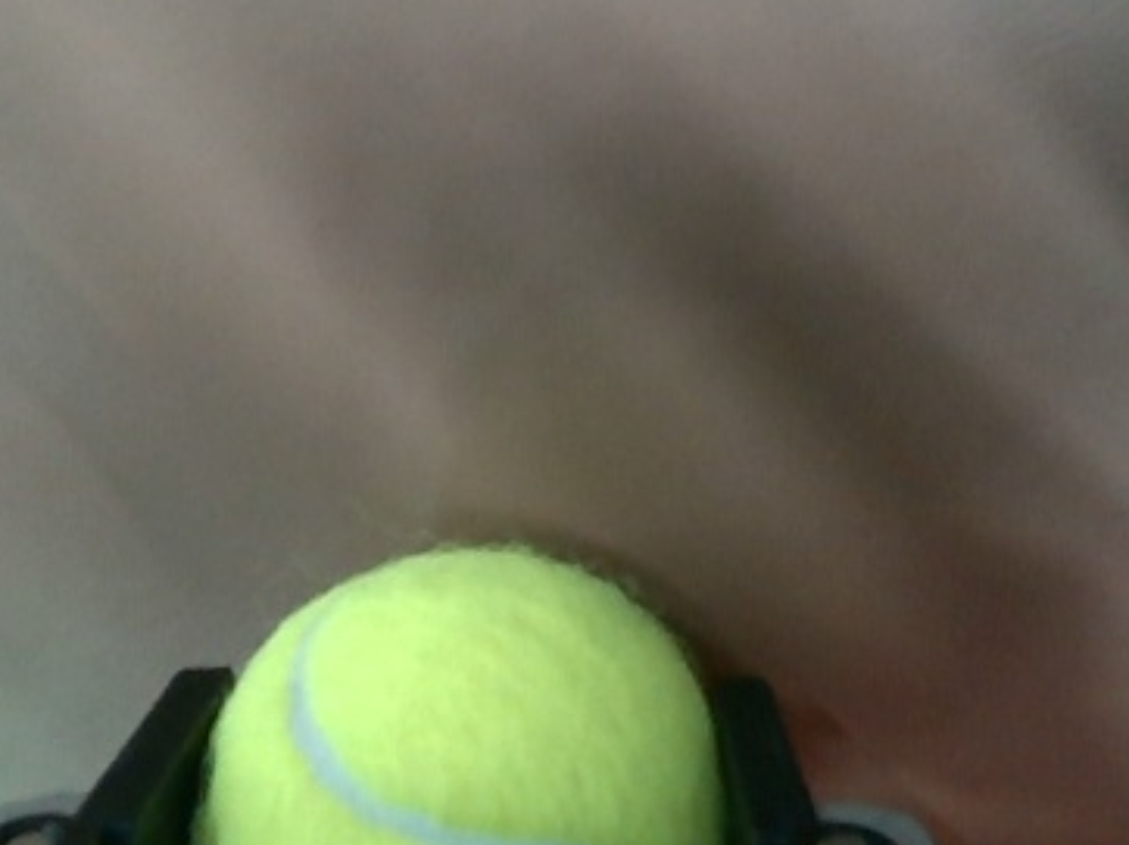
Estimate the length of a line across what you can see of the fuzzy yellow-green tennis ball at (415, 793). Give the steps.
Physical size ≈ 5.5 cm
Opposite edges: (207, 793), (718, 793)
Size in the image = 718 - 207 = 511 px
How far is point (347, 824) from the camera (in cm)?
11.8
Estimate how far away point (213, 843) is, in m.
0.12
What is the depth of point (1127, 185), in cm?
12.4
